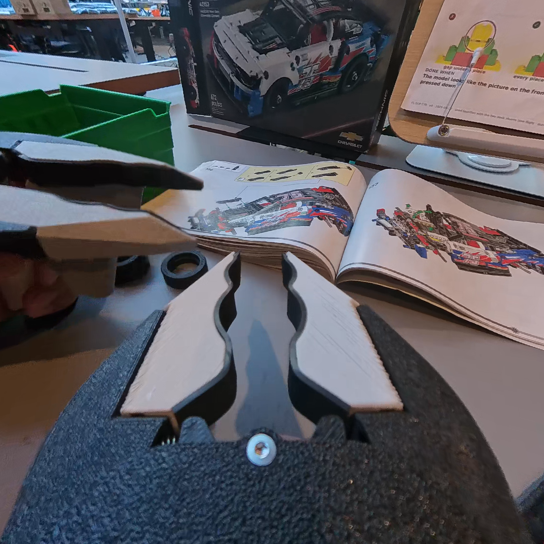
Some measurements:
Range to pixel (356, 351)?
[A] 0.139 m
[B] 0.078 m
[B] 0.078 m
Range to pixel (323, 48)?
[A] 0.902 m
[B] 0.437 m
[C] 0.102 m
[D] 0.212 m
[B] 0.437 m
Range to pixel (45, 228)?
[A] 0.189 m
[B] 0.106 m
[B] 0.106 m
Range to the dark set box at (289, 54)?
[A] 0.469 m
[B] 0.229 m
[A] 0.469 m
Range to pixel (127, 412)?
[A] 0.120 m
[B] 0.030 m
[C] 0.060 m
[C] 0.060 m
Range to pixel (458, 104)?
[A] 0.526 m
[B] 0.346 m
[B] 0.346 m
